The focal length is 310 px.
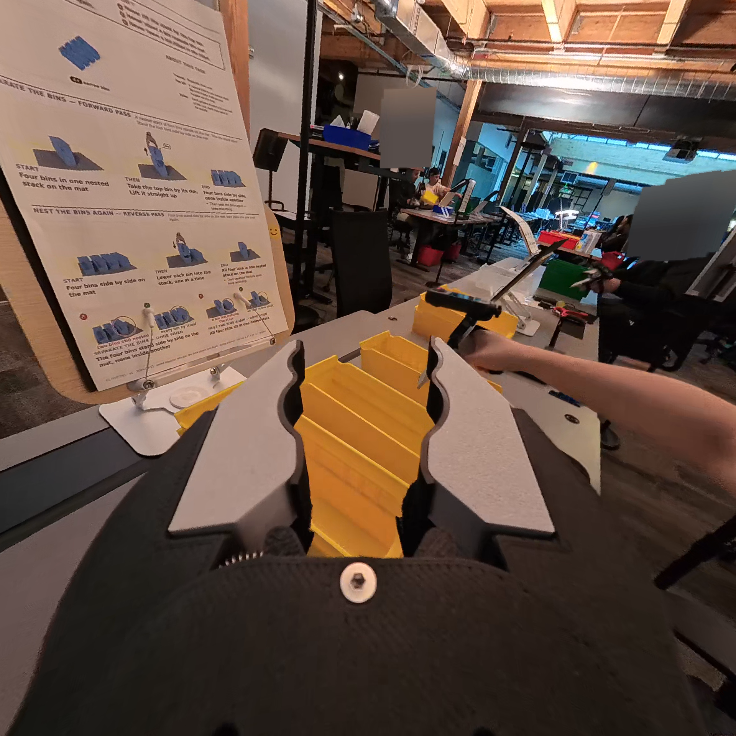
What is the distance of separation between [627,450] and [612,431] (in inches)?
5.29

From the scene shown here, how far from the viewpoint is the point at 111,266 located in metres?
0.345

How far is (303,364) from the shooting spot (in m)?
0.128

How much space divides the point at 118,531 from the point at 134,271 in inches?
15.91

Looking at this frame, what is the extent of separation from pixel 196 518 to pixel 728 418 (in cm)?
54.7

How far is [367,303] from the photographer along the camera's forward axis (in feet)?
4.368

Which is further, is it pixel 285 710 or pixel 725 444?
pixel 725 444

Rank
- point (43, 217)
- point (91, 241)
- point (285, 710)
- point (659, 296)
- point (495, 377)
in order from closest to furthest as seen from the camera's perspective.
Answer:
point (285, 710)
point (43, 217)
point (91, 241)
point (495, 377)
point (659, 296)

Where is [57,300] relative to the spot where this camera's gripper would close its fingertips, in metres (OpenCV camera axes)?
(-0.317, -0.055, 0.163)

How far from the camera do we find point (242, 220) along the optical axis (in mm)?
465

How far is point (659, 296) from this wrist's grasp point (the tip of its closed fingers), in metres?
2.303

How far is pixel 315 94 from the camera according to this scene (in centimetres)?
484.0

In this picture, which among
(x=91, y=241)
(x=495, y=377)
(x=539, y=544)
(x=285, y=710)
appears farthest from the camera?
(x=495, y=377)

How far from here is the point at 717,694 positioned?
1.687ft

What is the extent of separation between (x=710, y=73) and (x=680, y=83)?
26.7cm

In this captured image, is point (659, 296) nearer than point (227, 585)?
No

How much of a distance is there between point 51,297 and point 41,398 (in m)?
1.567

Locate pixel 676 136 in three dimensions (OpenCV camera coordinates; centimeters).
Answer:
(487.9, -365.6, 488.0)

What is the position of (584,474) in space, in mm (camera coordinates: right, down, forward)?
(406, 199, 579)

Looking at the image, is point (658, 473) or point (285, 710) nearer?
point (285, 710)

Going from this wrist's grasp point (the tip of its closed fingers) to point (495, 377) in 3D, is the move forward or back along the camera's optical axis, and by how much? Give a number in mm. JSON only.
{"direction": "forward", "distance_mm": 718}

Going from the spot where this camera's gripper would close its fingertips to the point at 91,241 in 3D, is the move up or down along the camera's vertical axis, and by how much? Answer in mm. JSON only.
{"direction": "up", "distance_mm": 120}

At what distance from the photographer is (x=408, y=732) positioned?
0.037 m

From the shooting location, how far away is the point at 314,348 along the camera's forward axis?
31.42 inches

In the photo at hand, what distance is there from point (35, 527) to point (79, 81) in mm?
476

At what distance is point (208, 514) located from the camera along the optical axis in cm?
6.4

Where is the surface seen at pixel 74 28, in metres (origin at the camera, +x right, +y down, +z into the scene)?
(-0.287, -0.332, 0.302)
